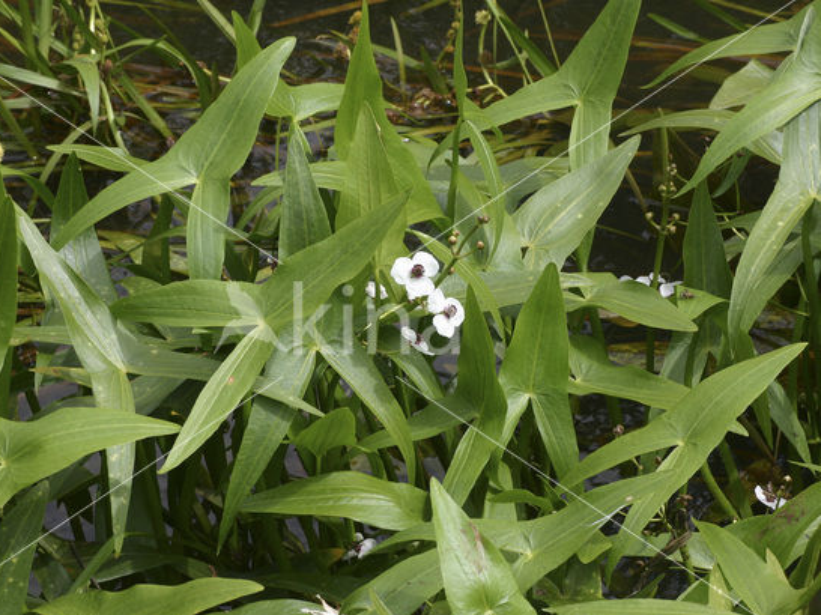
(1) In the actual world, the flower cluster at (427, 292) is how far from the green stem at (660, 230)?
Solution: 6.8in or so.
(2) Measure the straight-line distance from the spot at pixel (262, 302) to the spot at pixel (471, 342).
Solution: They're about 4.2in apart.
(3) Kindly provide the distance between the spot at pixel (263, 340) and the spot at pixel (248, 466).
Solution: Straight line: 2.5in.
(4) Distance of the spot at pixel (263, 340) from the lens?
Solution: The depth is 33.1in.
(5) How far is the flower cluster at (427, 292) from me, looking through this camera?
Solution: 33.1in, roughly.
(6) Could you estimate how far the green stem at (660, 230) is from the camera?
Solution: About 37.1in from the camera.
